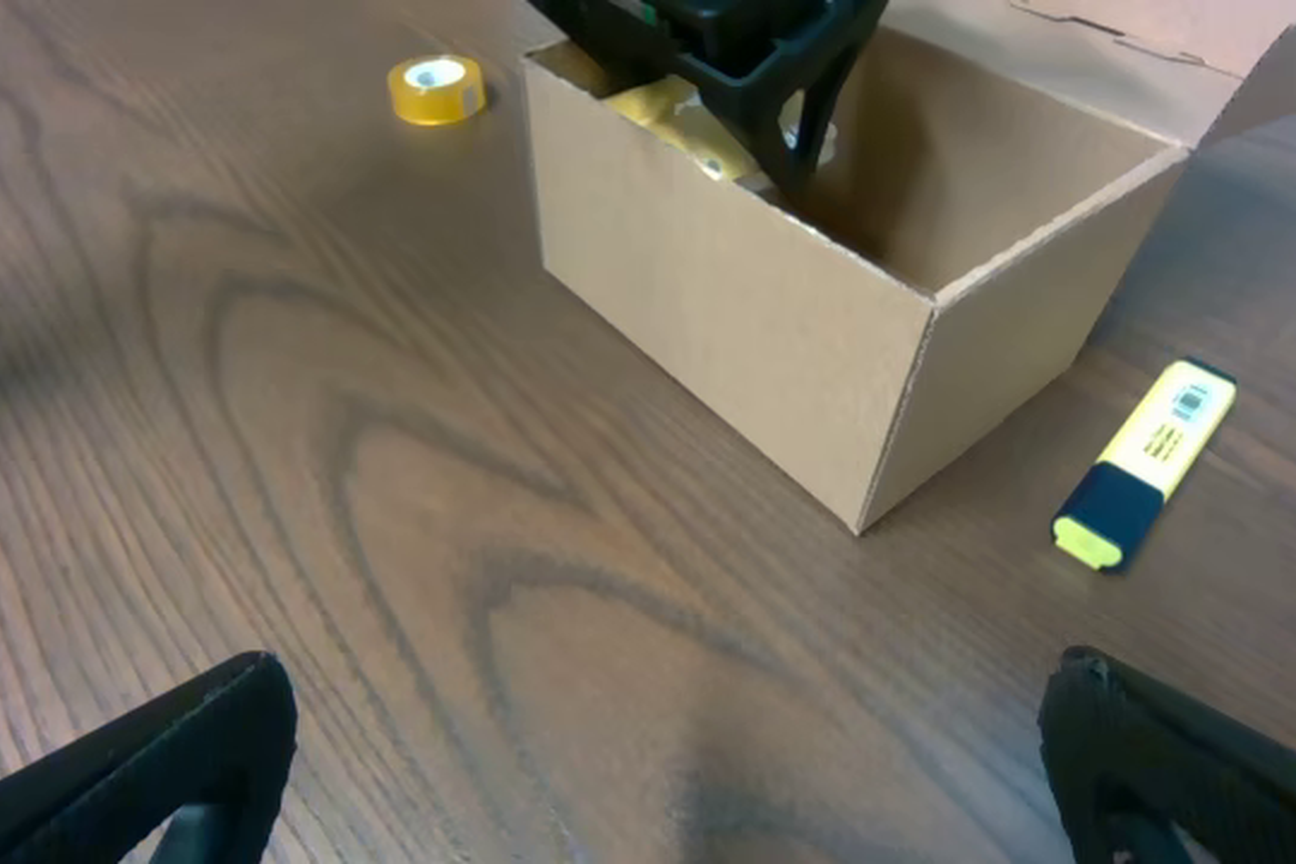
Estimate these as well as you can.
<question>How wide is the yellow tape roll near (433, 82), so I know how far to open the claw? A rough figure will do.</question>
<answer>approx. 2 in</answer>
